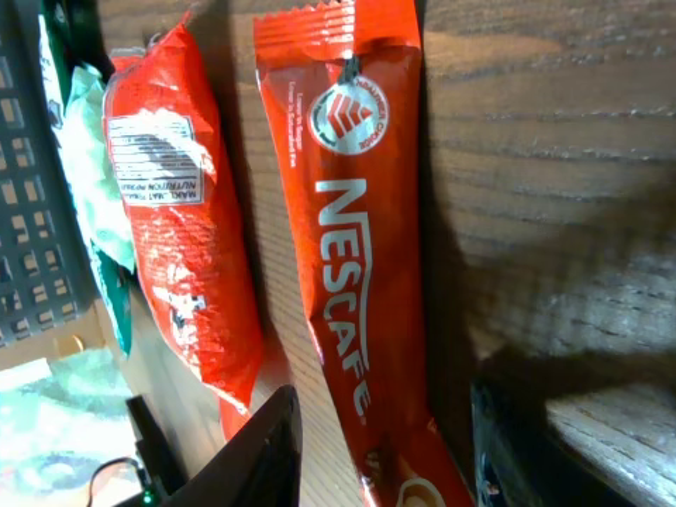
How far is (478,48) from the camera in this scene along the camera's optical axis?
0.244 feet

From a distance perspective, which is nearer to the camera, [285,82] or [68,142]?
[285,82]

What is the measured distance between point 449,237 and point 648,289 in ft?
0.123

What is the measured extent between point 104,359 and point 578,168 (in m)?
1.134

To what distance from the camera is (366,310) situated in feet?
0.299

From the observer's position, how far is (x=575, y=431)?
0.250 ft

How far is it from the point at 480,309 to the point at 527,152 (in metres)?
0.032

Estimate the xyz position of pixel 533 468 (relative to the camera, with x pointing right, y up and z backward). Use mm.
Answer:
(26, -29, -59)

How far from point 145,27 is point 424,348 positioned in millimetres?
207

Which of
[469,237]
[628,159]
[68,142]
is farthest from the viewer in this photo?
[68,142]

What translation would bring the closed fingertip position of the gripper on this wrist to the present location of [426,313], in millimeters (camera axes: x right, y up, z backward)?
(12, 21, -8)

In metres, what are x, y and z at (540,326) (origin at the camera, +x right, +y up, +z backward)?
(0.035, -0.013, -0.077)

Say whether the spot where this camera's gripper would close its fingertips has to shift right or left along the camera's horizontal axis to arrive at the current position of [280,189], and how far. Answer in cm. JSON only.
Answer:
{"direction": "left", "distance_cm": 2.5}

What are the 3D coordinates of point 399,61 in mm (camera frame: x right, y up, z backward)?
(11, 35, -83)

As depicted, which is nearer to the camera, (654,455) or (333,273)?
(654,455)

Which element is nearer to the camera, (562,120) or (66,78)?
(562,120)

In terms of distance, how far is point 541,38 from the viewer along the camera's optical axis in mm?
65

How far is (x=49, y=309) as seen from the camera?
51.1 cm

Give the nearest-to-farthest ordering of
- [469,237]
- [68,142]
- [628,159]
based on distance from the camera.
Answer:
[628,159] < [469,237] < [68,142]

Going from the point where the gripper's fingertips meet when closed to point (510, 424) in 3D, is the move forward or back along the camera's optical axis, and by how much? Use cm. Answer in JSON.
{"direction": "back", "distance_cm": 2.4}

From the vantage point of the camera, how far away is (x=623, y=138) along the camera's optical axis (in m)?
0.059

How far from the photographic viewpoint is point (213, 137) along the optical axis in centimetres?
15.7

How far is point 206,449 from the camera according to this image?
36.7 centimetres

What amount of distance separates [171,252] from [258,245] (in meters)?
0.030

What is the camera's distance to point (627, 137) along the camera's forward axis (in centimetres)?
5.8

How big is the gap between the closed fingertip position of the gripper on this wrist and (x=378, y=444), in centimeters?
0.6

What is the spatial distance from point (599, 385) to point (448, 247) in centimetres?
3.7
